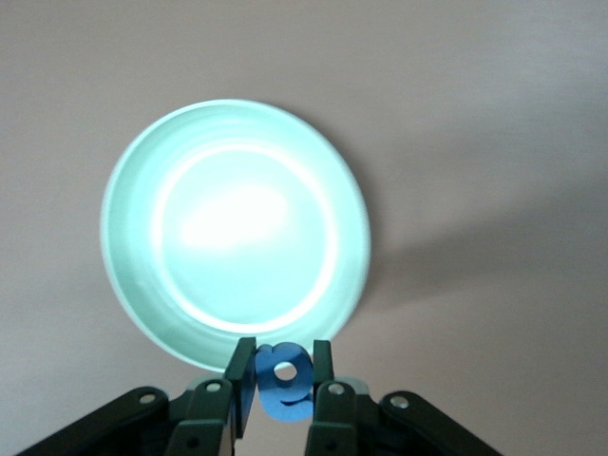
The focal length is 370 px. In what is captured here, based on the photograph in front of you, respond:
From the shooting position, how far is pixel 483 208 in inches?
10.13

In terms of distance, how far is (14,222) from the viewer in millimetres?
322

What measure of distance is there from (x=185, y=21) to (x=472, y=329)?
31.3cm

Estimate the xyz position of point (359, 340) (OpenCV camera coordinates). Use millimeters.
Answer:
(41, 84, 285)

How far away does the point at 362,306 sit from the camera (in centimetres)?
28.1

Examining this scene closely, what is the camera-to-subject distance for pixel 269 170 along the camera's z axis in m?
0.272

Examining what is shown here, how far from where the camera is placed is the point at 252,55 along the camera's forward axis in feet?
0.882

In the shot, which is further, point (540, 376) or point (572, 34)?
point (540, 376)

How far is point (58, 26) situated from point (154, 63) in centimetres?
8.7

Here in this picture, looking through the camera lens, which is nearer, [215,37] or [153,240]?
[215,37]

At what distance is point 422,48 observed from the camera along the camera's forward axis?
250mm

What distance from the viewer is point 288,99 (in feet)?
0.882

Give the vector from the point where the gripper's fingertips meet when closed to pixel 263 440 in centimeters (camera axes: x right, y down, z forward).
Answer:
(-2.7, 11.5, 14.7)

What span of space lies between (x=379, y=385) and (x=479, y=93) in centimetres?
22.6

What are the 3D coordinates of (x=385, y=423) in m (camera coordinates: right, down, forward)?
(0.023, 0.056, 0.107)

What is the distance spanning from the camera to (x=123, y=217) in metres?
0.282

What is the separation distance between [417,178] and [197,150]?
0.163 m

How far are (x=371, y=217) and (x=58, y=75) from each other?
0.276 meters

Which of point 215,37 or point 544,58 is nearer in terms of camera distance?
point 544,58

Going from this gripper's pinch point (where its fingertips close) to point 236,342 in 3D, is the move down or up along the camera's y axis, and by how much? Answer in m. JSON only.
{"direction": "down", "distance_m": 0.025}

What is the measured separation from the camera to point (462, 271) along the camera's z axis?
0.265 m

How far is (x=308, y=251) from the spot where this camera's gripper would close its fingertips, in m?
0.121

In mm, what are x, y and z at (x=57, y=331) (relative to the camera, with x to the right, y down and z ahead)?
(-226, 90, 330)

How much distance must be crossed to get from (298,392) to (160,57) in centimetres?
26.4

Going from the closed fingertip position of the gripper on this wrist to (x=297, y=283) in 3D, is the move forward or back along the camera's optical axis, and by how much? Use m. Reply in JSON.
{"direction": "forward", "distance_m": 0.115}
